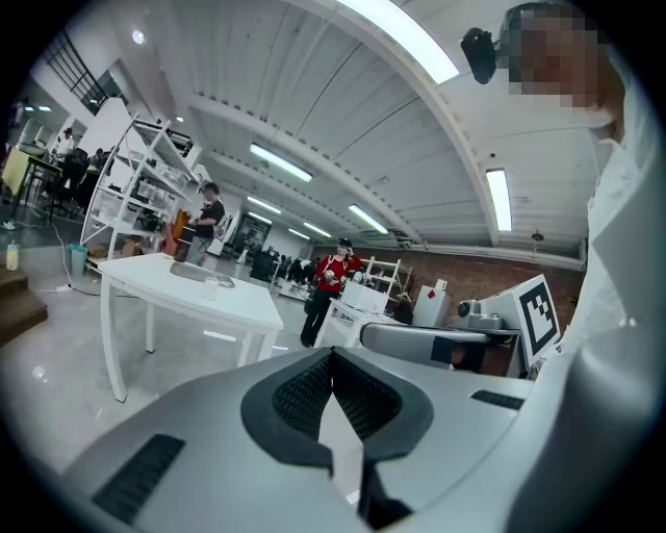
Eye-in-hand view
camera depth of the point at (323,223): 5.62 metres
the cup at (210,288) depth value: 0.54 metres
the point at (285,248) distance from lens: 5.88 metres
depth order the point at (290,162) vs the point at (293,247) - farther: The point at (293,247)
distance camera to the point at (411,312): 3.02 metres
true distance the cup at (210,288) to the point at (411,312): 3.39 metres
